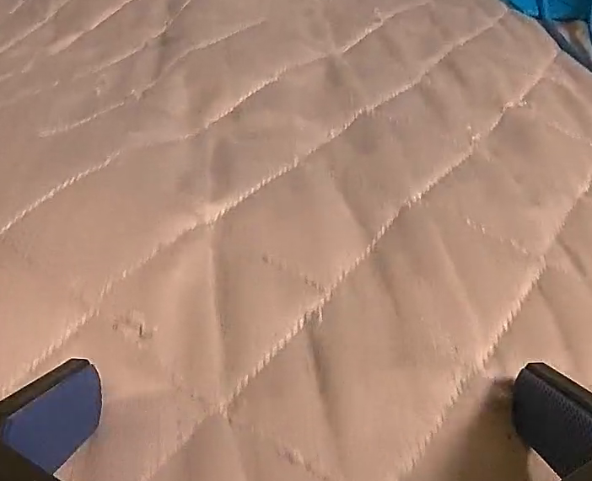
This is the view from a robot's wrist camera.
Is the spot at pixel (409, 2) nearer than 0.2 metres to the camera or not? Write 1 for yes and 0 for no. 0
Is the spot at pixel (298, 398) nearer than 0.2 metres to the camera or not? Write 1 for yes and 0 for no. 1
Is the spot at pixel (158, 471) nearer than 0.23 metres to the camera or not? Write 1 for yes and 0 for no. 1
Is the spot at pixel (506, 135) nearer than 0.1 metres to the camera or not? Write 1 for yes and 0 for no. 0
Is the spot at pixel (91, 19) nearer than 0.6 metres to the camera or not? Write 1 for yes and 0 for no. 1
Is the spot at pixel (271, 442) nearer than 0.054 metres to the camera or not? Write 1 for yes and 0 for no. 0
